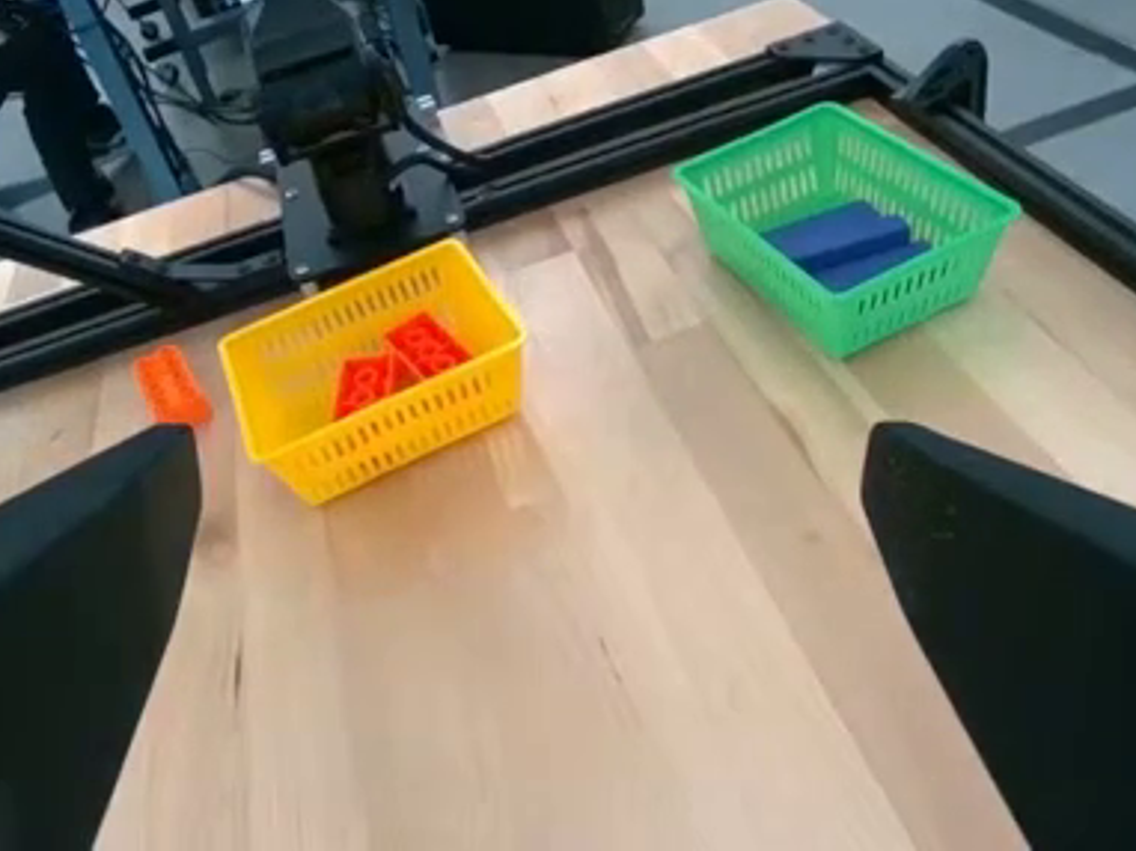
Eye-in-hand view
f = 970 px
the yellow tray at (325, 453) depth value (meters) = 0.487
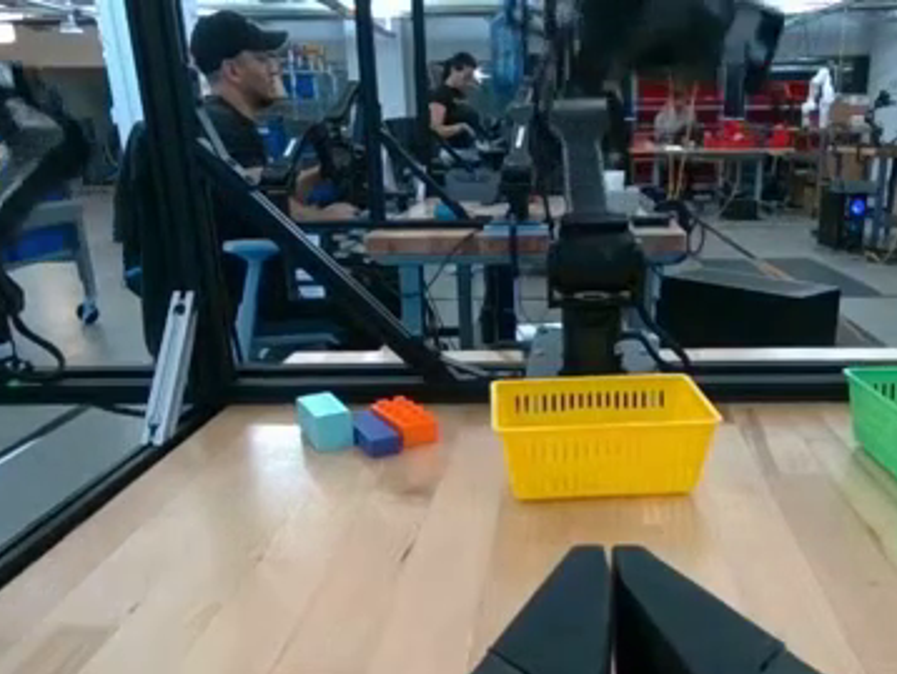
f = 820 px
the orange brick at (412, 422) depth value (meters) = 0.667
